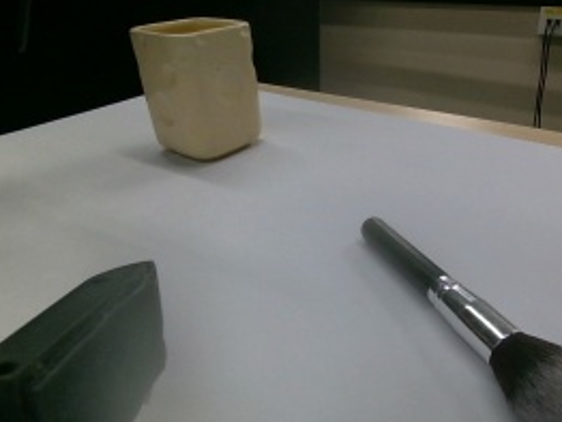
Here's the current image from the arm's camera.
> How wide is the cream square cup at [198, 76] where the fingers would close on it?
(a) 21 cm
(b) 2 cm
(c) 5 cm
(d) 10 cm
d
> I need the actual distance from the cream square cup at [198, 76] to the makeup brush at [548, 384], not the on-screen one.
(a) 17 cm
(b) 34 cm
b
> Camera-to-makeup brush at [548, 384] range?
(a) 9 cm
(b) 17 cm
b
